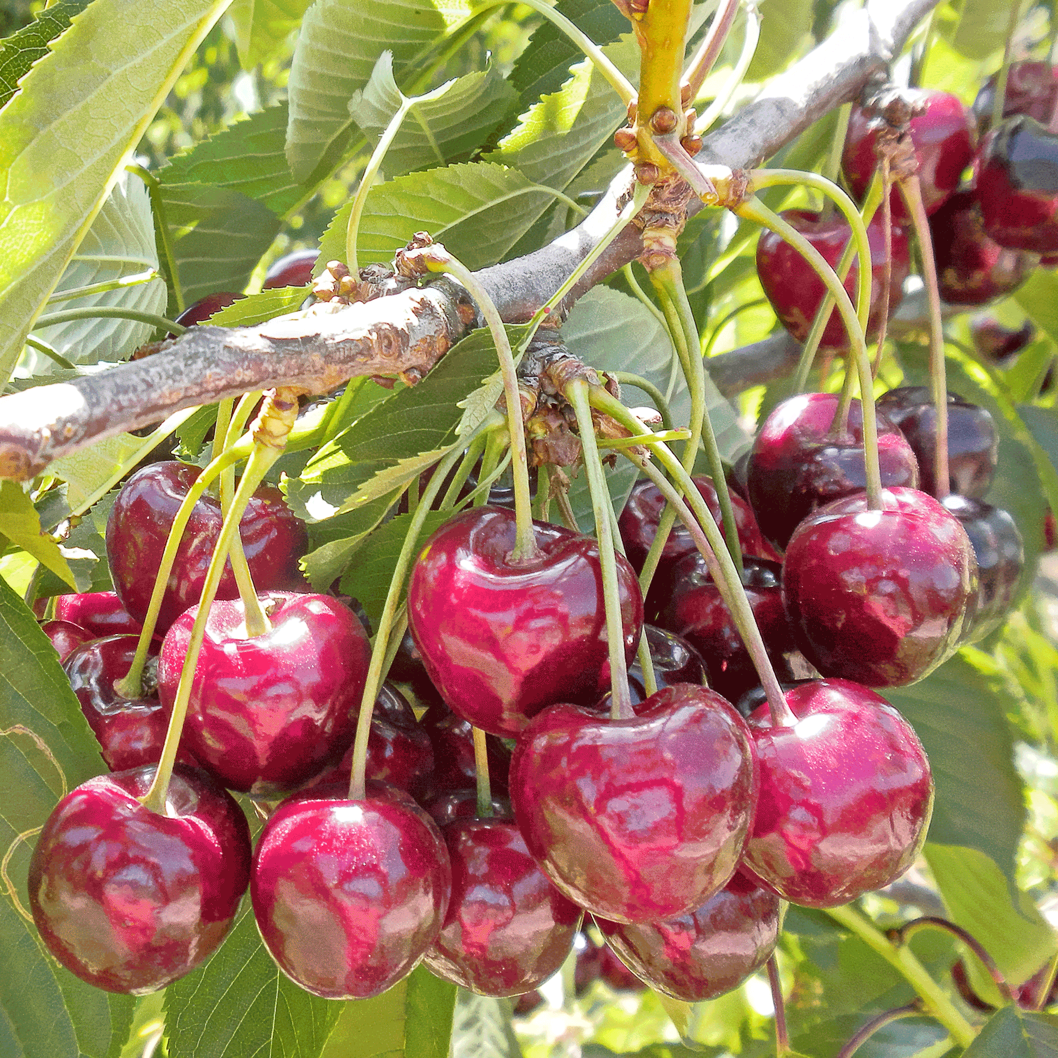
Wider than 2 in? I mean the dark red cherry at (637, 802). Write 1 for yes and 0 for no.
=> 0
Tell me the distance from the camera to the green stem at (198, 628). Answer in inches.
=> approx. 7.0 in
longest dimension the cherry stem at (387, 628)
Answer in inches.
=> approx. 1.8 in
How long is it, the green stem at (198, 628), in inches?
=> approx. 1.7 in
